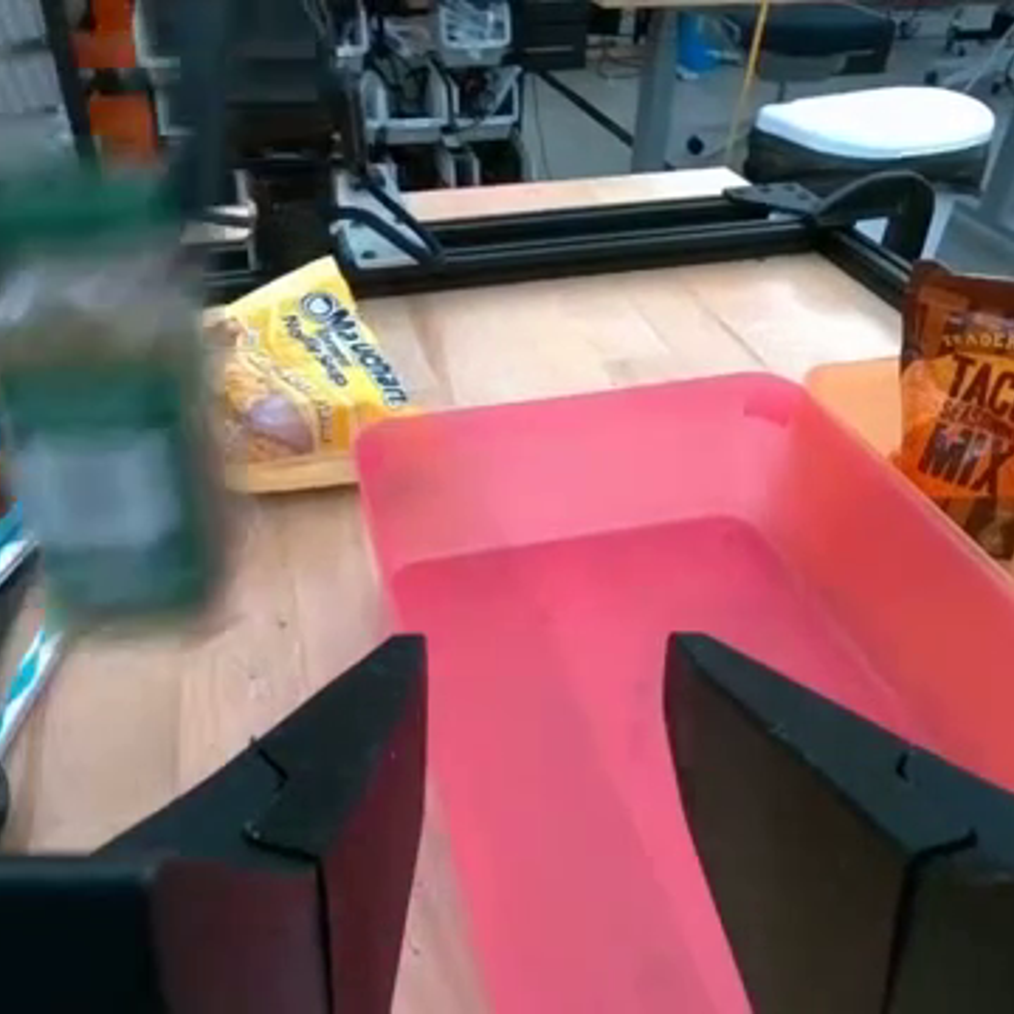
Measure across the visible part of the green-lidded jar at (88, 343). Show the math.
Real span ≈ 9.3 cm
Edge pixels: (69, 177), (120, 616)
Span in the image = √((120 − 69)² + (616 − 177)²) = 442 px
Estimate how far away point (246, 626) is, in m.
0.361
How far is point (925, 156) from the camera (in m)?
1.599
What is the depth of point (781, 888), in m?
0.077
